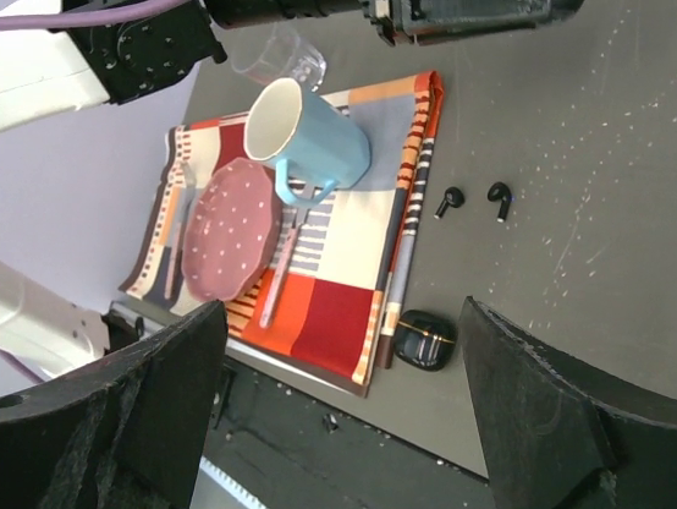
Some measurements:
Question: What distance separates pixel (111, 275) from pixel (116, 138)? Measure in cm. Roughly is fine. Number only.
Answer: 23

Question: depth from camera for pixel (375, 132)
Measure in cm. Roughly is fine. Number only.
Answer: 49

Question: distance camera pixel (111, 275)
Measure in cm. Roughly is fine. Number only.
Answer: 84

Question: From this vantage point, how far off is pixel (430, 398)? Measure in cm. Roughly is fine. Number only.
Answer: 39

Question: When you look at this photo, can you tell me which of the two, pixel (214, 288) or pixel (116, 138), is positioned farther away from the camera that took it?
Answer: pixel (116, 138)

